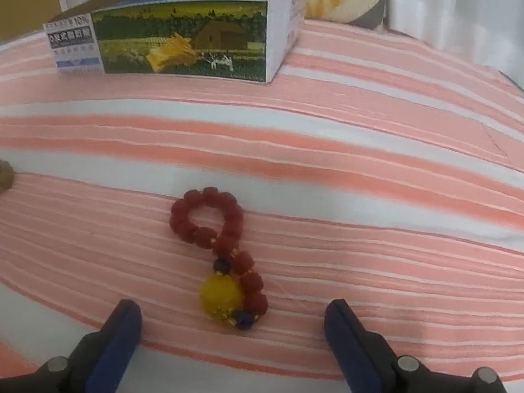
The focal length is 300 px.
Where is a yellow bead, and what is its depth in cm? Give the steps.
Pixel: (221, 294)
Opposite edges: (205, 311), (235, 281)
Size in pixels = sqrt((235 - 205)^2 + (311 - 281)^2) = 42 px
Actual size: about 1.7 cm
Distance = focal length * actual size / size in pixels = 300 * 1.7 / 42 = 12.1 cm
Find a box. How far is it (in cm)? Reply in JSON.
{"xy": [232, 25], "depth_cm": 21.6}
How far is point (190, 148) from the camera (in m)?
0.19
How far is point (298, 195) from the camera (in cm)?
16.4
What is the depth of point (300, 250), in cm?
14.0
